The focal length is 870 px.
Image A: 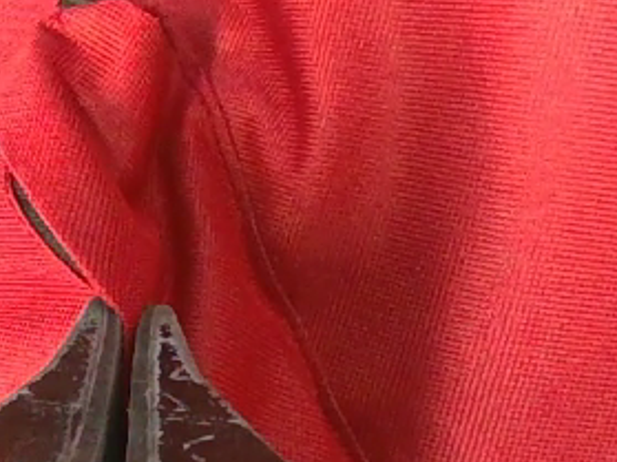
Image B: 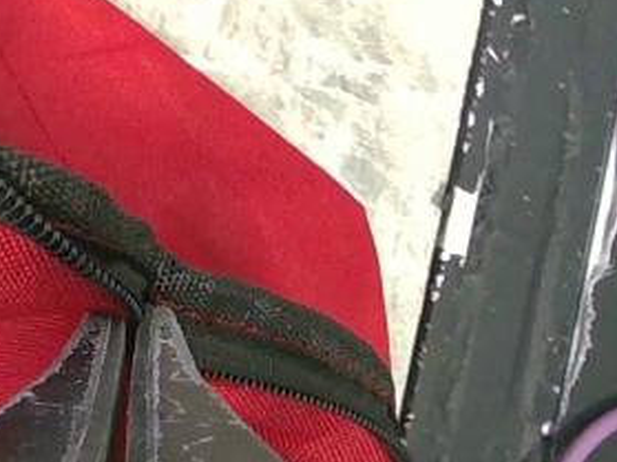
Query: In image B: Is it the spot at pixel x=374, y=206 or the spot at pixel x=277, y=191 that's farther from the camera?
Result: the spot at pixel x=374, y=206
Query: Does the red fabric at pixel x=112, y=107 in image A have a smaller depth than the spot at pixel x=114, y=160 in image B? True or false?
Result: true
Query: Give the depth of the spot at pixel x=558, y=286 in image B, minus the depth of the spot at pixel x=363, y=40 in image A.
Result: 7.4 inches
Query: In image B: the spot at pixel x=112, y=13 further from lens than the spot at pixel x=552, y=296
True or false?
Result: false
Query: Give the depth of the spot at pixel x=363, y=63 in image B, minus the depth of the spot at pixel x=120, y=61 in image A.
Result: 7.4 inches
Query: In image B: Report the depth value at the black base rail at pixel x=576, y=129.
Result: 14.8 inches
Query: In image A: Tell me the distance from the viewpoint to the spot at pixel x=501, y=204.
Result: 6.8 inches
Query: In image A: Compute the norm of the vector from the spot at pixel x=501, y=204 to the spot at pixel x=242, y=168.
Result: 2.1 inches
